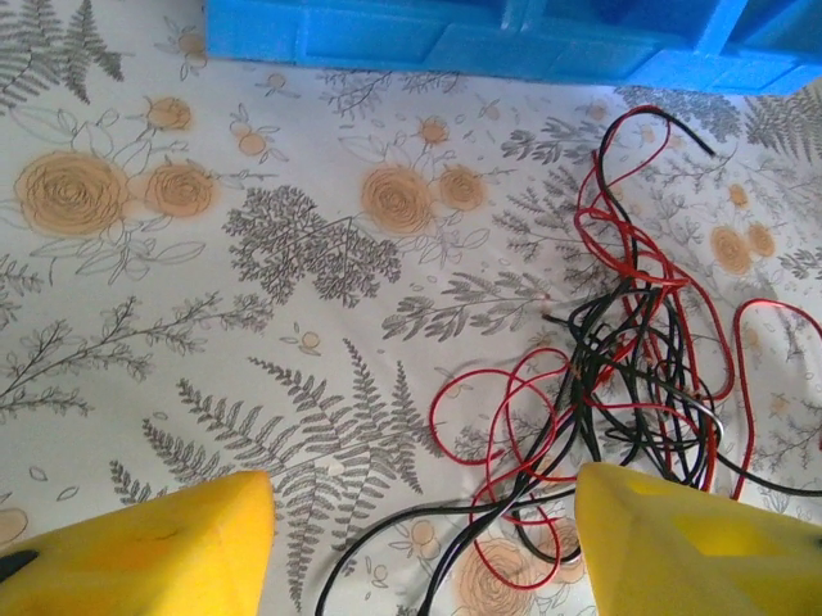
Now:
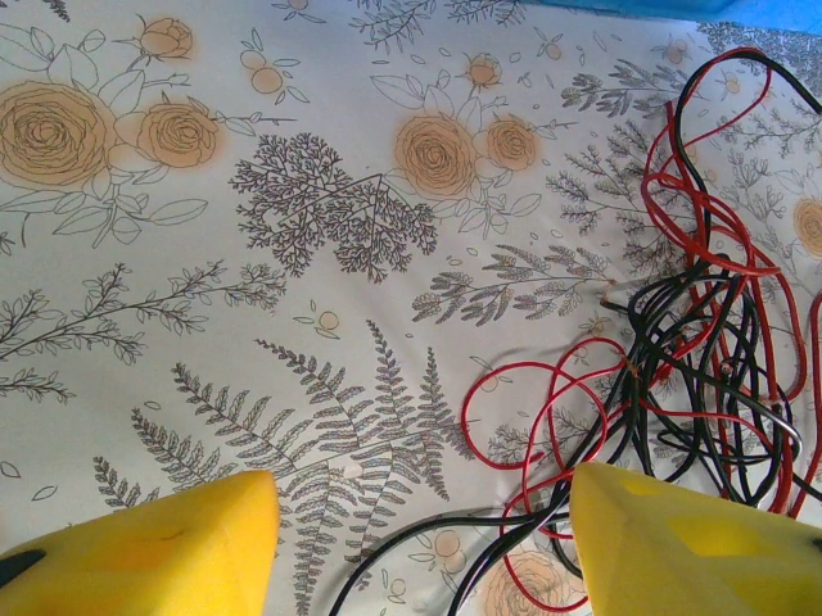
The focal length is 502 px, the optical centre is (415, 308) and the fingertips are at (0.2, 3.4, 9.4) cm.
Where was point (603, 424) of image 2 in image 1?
[553, 422]
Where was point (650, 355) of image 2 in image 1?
[591, 361]
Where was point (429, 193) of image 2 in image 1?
[392, 231]
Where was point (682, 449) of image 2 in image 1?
[627, 442]
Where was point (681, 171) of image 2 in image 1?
[608, 206]
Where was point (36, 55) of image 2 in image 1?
[62, 131]
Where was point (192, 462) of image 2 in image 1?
[195, 464]
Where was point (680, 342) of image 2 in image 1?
[617, 348]
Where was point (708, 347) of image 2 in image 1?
[644, 353]
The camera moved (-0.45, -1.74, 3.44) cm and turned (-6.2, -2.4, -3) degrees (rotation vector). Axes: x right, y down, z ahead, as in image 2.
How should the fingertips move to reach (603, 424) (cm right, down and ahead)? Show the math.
In image 1: (553, 422)
Lens distortion: small
With the camera's turn undone = (553, 422) rotated by (6.2, 2.4, 3) degrees = (568, 375)
Disparity in y = 375 - 424 = -49 px
Pixels from centre = 375 - 308 = 67 px
Depth = (focal length × move down - pixels from centre × move ahead) / disparity = (502 × (-1.74) - 67 × 3.44) / (-49) = (-873.48 - 230.48) / (-49) = -1103.96 / (-49) = 22.5 cm
Right of the camera = (x - centre x) × depth / focal length = (603 - 415) × 22.5 / 502 = 8.4 cm
Down from the camera = (y - centre y) × depth / focal length = (424 - 308) × 22.5 / 502 = 5.2 cm
From the fingertips = (right, down, depth) - fingertips = (8.4, 5.2, 22.5) - (0.2, 3.4, 9.4) = (8.2, 1.8, 13.1) cm
Between the fingers? no
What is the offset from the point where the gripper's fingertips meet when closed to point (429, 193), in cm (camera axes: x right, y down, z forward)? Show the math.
In image 1: (392, 231)
Lens distortion: small
With the camera's turn undone = (392, 231) rotated by (6.2, 2.4, 3) degrees = (418, 174)
Disparity in y = 174 - 193 = -19 px
Pixels from centre = 174 - 308 = -134 px
Depth = (focal length × move down - pixels from centre × move ahead) / disparity = (502 × (-1.74) - (-134) × 3.44) / (-19) = (-873.48 - (-460.96)) / (-19) = -412.52 / (-19) = 21.7 cm
Right of the camera = (x - centre x) × depth / focal length = (429 - 415) × 21.7 / 502 = 0.6 cm
Down from the camera = (y - centre y) × depth / focal length = (193 - 308) × 21.7 / 502 = -5.0 cm
From the fingertips = (right, down, depth) - fingertips = (0.6, -5.0, 21.7) - (0.2, 3.4, 9.4) = (0.4, -8.4, 12.3) cm
Between the fingers? no
